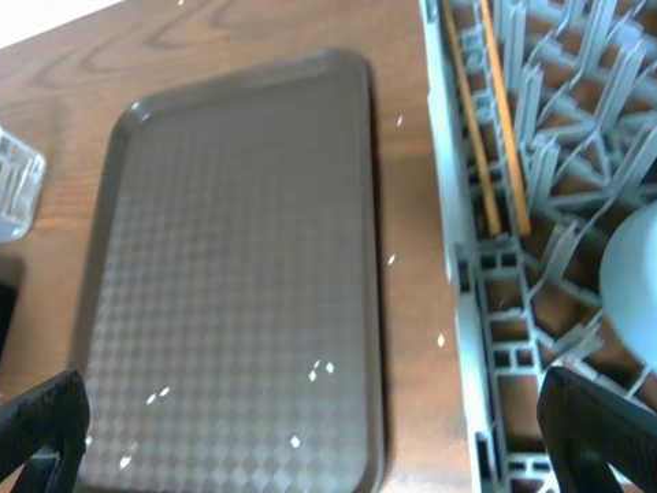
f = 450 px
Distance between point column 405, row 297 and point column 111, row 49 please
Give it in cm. Approximately 51.7 centimetres.
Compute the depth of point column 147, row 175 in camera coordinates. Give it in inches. Approximately 18.7 inches.
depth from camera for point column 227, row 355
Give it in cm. Approximately 37.3 centimetres.
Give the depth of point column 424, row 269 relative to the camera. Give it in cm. Approximately 34.8 centimetres.
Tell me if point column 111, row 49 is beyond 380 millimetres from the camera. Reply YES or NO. YES.
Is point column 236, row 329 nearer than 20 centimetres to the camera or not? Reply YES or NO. NO.
